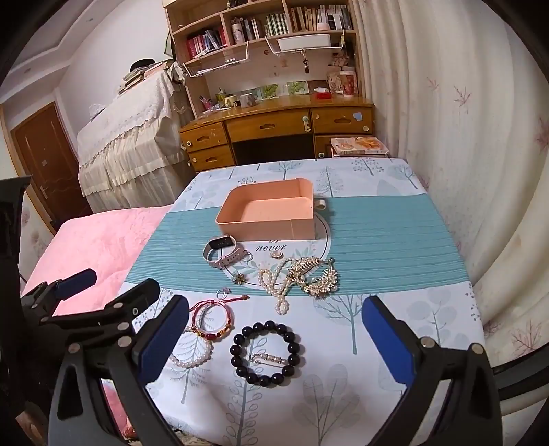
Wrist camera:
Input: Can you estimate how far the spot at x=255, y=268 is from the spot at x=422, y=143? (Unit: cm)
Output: around 64.2 cm
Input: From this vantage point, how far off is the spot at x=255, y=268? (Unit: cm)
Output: around 33.9 cm
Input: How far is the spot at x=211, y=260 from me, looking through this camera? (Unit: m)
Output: around 0.343 m
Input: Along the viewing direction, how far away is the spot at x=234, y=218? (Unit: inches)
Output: around 17.0 in
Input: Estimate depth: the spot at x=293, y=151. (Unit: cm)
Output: around 134.4 cm
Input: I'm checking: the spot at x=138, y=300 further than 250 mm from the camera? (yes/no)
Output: no
